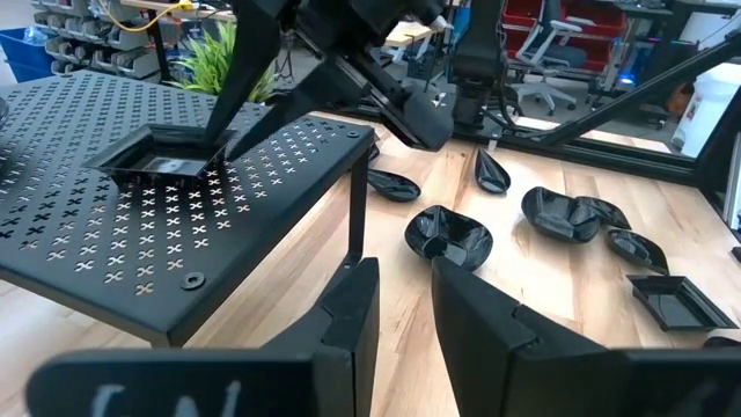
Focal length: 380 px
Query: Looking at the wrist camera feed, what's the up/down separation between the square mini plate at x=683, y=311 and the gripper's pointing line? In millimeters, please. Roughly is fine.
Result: down: 142 millimeters
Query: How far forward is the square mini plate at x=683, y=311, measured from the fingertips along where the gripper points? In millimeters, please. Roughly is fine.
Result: 187 millimeters
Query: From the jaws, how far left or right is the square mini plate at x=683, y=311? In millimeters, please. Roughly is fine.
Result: right: 268 millimeters
